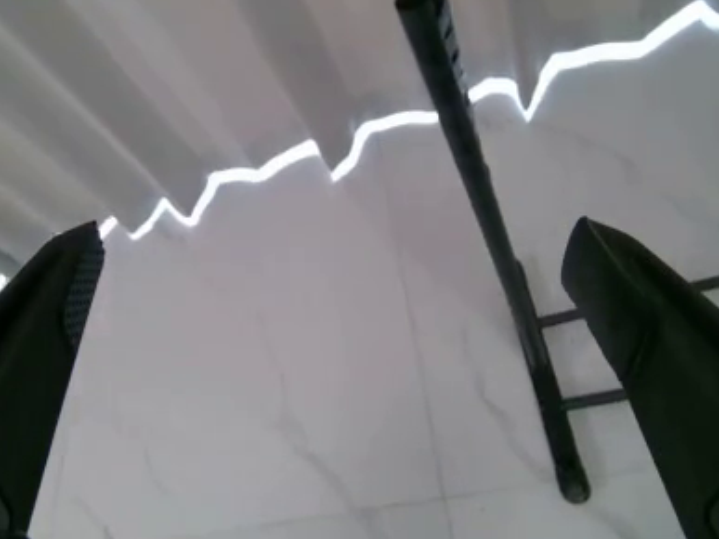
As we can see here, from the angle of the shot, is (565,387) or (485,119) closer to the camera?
(565,387)

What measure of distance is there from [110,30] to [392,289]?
2.304 feet

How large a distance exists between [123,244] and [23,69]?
0.461 meters

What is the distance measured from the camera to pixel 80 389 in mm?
1217

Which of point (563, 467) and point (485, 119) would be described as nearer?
point (563, 467)

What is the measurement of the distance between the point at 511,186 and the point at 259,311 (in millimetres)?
535

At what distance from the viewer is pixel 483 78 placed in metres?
1.232

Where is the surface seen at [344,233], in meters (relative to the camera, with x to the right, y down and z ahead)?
(-0.036, -0.072, 1.212)

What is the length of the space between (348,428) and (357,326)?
18.6cm

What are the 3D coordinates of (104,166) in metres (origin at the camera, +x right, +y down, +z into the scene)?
(-0.565, -0.228, 1.265)

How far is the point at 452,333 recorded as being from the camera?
1.055m

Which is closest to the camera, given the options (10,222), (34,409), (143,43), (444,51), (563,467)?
(34,409)

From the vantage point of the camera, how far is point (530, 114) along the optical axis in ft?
3.972

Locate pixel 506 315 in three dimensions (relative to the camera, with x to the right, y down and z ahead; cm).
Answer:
(23.8, 7.6, 104.6)

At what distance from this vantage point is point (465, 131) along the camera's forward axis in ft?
1.510

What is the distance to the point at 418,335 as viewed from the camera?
107.2 centimetres

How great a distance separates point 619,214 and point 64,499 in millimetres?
1141

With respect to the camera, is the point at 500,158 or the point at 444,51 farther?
the point at 500,158

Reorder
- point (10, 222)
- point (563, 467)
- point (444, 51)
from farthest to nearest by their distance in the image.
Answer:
point (10, 222), point (563, 467), point (444, 51)

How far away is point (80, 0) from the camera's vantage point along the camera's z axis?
0.981m

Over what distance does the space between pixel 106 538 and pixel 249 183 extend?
0.776 meters

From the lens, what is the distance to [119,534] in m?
1.043

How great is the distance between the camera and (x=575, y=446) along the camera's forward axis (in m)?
0.922
